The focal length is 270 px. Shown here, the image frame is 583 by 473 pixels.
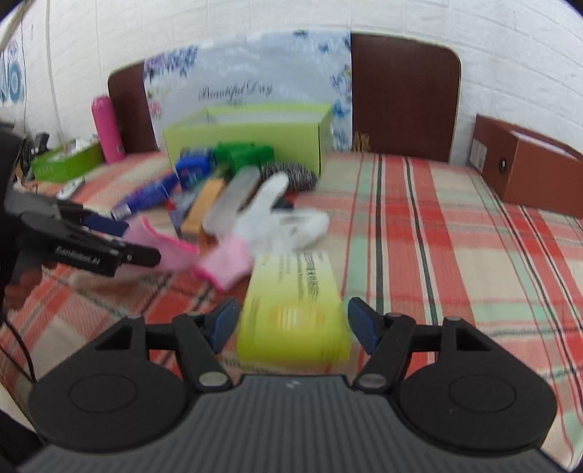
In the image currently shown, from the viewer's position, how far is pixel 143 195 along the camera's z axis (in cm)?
34.2

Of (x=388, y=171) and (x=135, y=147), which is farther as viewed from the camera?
(x=135, y=147)

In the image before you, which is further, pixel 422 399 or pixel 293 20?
pixel 293 20

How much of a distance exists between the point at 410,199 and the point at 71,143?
3.323ft

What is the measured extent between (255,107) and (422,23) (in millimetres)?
384

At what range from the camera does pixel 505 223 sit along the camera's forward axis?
0.985 ft

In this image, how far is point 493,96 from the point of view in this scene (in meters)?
0.383

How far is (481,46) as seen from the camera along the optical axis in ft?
1.083

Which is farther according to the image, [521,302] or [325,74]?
[325,74]

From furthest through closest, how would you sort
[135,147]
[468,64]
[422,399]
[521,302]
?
[135,147]
[468,64]
[521,302]
[422,399]

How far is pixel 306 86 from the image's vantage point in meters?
0.465

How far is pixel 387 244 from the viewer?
0.288m

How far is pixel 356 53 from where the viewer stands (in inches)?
15.98

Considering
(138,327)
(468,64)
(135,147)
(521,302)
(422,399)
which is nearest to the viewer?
(422,399)

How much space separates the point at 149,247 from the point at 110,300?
81 mm

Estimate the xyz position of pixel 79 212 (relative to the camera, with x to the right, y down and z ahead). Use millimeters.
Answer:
(-217, -25, 212)

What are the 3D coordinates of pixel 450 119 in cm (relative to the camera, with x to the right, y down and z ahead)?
(30.8, -22.9, 42.5)

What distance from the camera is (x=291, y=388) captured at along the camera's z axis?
0.054 metres

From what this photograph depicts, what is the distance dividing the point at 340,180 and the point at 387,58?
262 millimetres

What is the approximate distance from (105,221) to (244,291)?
17.5 cm

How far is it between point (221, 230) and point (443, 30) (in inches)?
21.04

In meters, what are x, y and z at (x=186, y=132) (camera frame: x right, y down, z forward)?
(-0.179, -0.175, 0.408)

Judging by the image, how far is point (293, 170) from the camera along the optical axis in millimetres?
361
